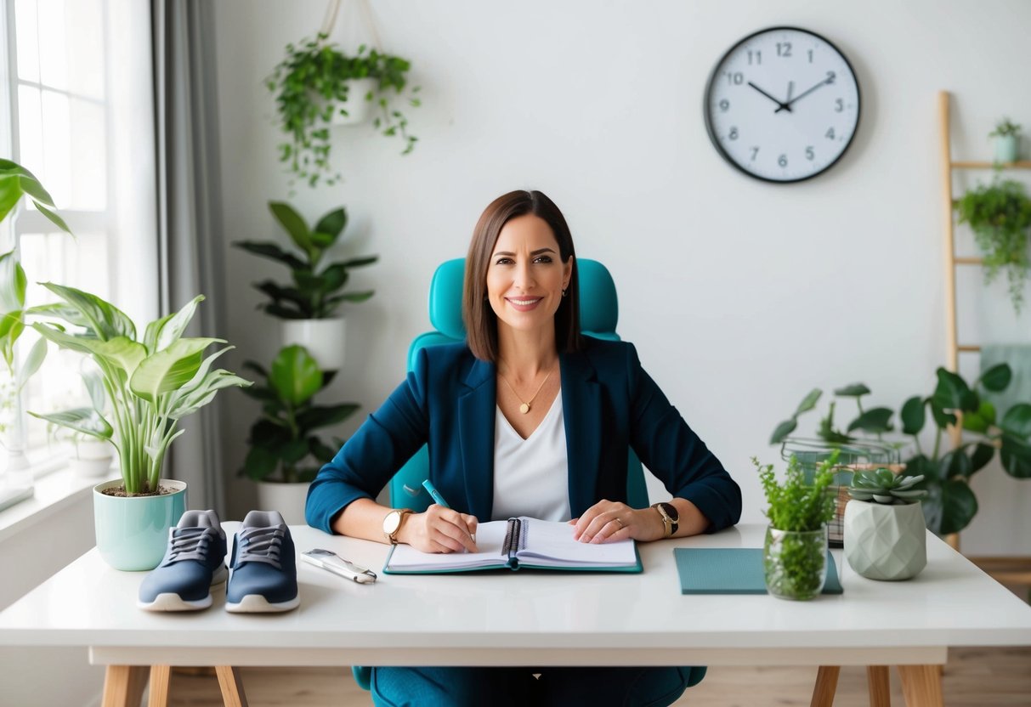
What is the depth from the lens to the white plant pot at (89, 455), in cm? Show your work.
Opposite edges: (71, 458), (113, 458)
True span across the view ≈ 10.9 cm
Apparent span = 113 - 71 = 42 px
Focal length ≈ 1000 px
Distance from the camera = focal length × true span / apparent span = 1000 × 10.9 / 42 = 259.5 cm
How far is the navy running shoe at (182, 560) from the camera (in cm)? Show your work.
Opposite edges: (212, 509), (160, 612)
True span across the view ≈ 15.3 cm
Apparent span = √((212 - 160)² + (612 - 509)²) = 115 px
Distance from the camera = focal length × true span / apparent span = 1000 × 15.3 / 115 = 133.0 cm
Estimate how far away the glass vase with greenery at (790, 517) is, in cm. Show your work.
Opposite edges: (795, 457), (807, 600)
True span across the view ≈ 19.1 cm
Apparent span = √((807 - 795)² + (600 - 457)²) = 144 px
Distance from the camera = focal length × true span / apparent span = 1000 × 19.1 / 144 = 132.6 cm
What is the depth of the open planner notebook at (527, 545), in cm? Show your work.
Opposite edges: (392, 547), (635, 545)
True span across the view ≈ 35.9 cm
Apparent span = √((635 - 392)² + (547 - 545)²) = 243 px
Distance from the camera = focal length × true span / apparent span = 1000 × 35.9 / 243 = 147.7 cm
